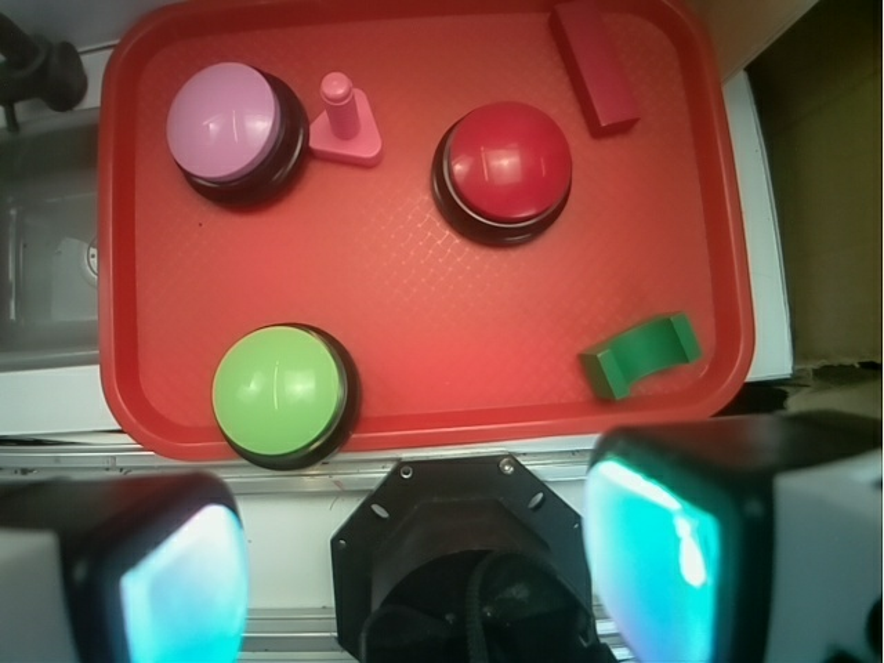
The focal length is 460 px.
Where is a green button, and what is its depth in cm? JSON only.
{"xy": [279, 394], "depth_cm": 22.8}
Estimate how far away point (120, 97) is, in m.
0.291
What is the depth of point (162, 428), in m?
0.284
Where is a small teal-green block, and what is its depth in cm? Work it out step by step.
Pixel: (642, 354)
Edges: (590, 383), (692, 328)
Size in the image = √((692 - 590)² + (383 - 328)²) = 116 px
Actual size ≈ 6.8 cm
Depth = focal length × actual size / size in the image = 460 × 6.8 / 116 = 27.0 cm
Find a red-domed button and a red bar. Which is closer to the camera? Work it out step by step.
Red-domed button: at (504, 169), depth ≈ 25.5 cm
Red bar: at (594, 66), depth ≈ 28.9 cm
Comparison: 25.5 < 28.9
Answer: red-domed button
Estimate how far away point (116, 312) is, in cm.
28.3
